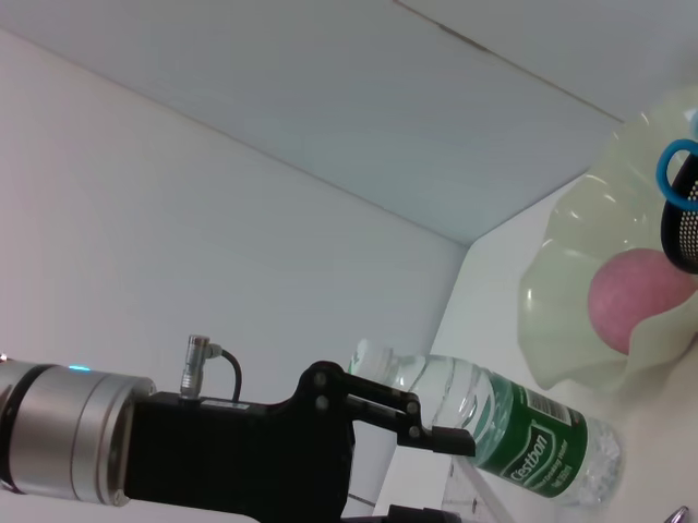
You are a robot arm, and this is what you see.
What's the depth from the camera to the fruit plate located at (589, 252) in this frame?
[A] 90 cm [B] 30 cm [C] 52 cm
[C] 52 cm
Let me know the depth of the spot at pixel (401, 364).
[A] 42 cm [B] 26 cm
[A] 42 cm
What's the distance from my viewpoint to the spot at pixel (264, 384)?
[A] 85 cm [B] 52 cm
[A] 85 cm
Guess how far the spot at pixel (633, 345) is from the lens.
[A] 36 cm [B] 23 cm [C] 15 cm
[A] 36 cm
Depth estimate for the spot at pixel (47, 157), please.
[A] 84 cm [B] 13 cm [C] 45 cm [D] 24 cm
[A] 84 cm
